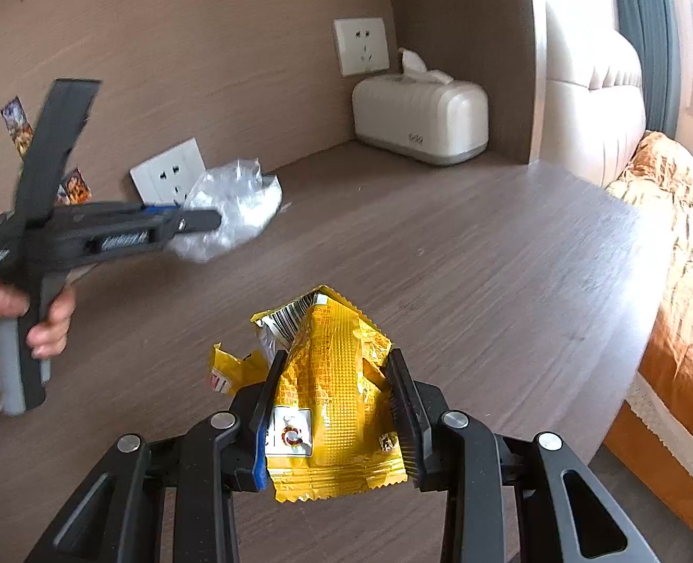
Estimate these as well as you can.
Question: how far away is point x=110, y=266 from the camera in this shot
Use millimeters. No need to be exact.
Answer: 303

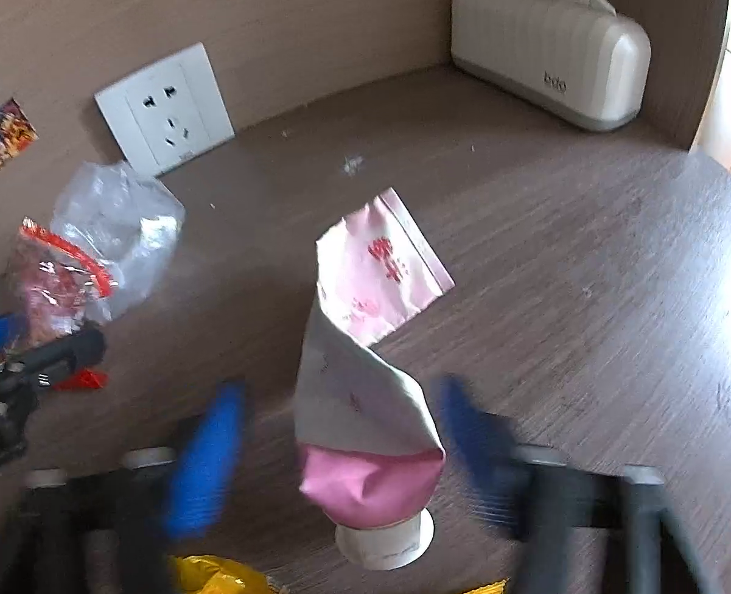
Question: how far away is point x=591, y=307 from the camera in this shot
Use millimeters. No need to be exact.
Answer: 149

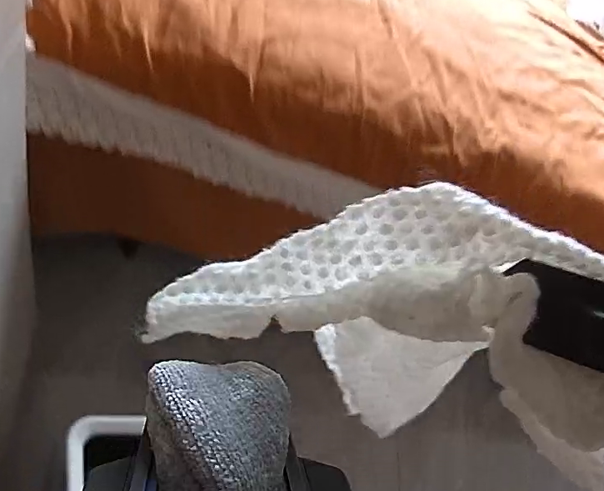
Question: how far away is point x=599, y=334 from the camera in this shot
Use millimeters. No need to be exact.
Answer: 88

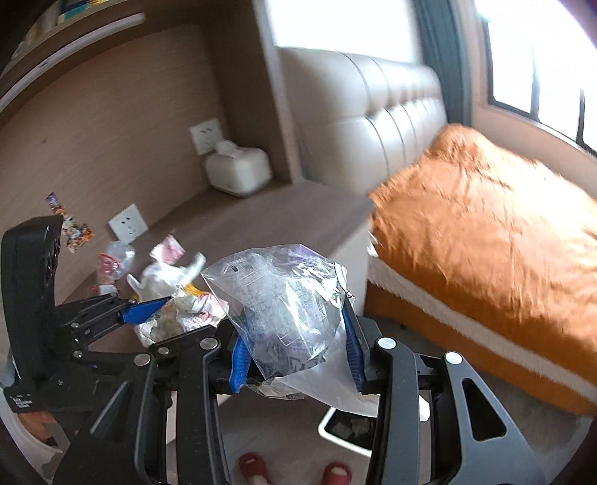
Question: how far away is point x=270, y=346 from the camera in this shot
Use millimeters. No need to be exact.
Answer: 85

